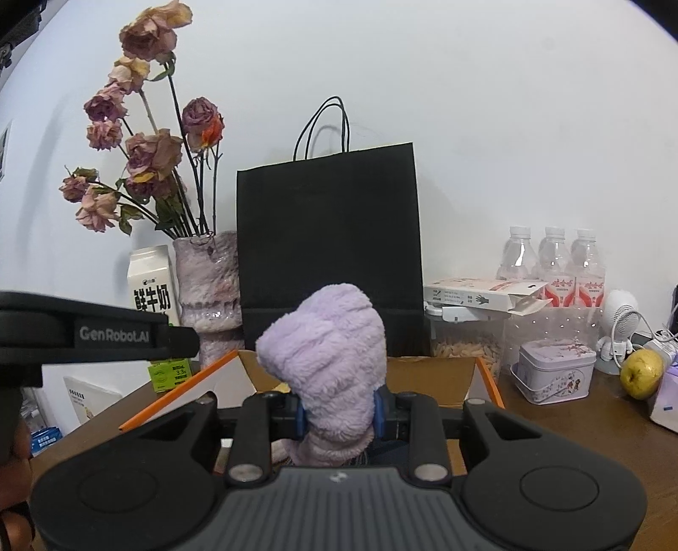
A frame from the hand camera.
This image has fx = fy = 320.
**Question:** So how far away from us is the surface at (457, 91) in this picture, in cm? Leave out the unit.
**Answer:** 39.4

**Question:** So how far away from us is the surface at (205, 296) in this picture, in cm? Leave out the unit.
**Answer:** 43.2

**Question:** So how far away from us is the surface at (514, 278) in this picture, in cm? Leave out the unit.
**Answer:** 41.1

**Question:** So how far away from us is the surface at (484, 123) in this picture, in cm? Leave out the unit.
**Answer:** 39.7

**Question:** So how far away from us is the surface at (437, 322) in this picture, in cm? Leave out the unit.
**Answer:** 39.0

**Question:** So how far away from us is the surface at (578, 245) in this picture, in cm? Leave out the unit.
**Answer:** 38.7

